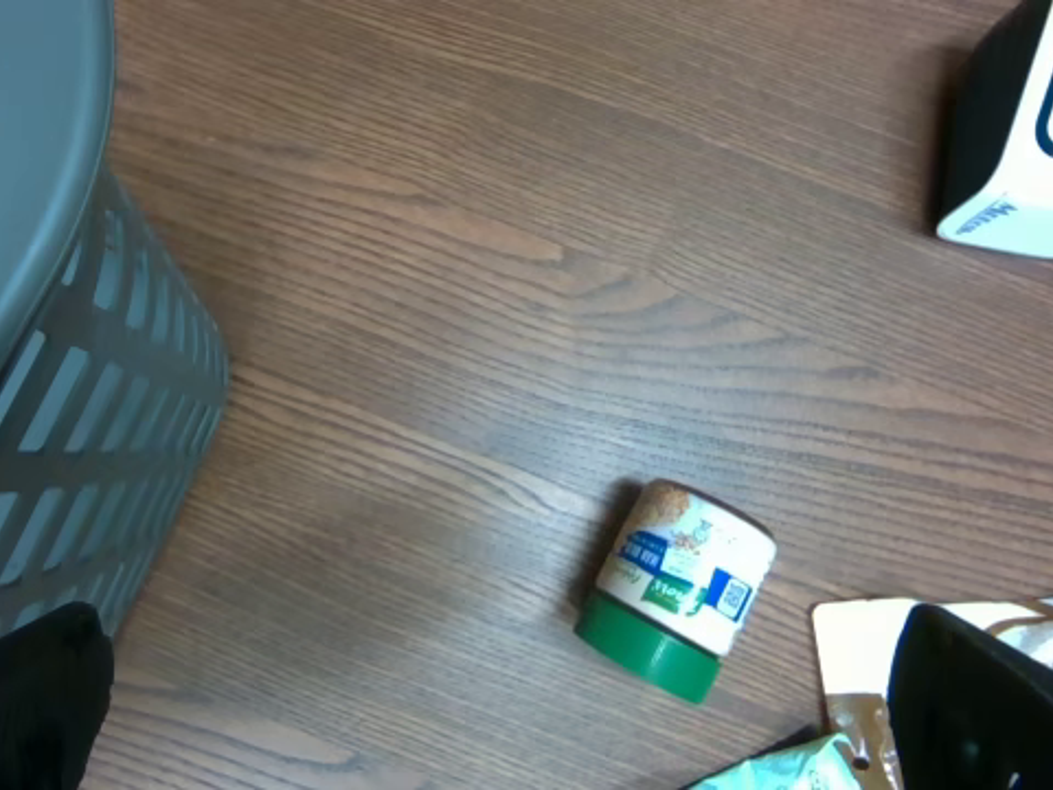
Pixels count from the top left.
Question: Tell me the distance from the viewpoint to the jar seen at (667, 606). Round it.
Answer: 31 cm

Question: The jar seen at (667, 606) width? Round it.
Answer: 6 cm

